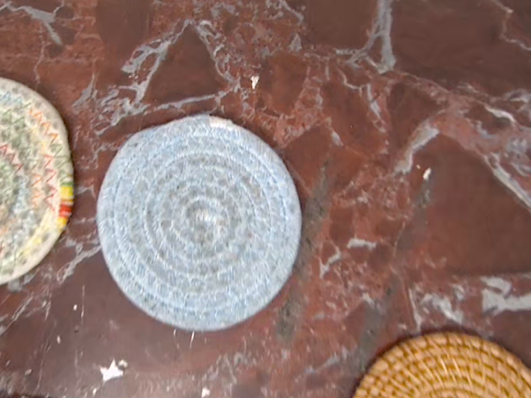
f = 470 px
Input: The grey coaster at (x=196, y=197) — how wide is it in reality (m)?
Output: roughly 0.106 metres
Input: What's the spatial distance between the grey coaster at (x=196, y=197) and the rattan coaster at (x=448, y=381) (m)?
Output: roughly 0.156 metres
